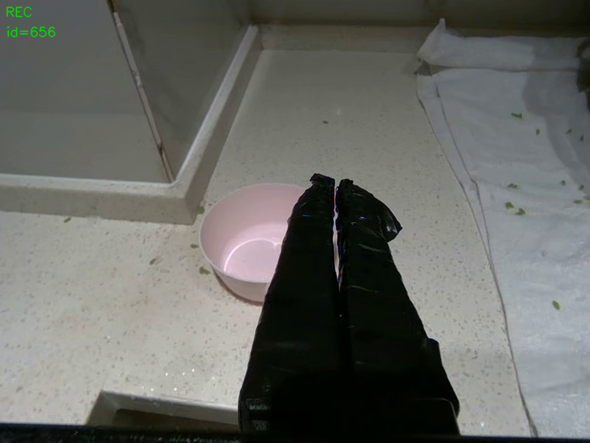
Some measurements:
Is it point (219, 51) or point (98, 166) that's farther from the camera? point (219, 51)
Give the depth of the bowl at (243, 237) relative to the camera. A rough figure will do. 40 centimeters
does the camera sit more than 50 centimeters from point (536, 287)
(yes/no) no
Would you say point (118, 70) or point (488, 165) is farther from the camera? point (488, 165)
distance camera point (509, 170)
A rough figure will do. 45 centimeters
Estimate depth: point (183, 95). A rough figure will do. 41 centimeters
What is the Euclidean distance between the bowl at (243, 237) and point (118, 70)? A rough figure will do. 18 centimeters
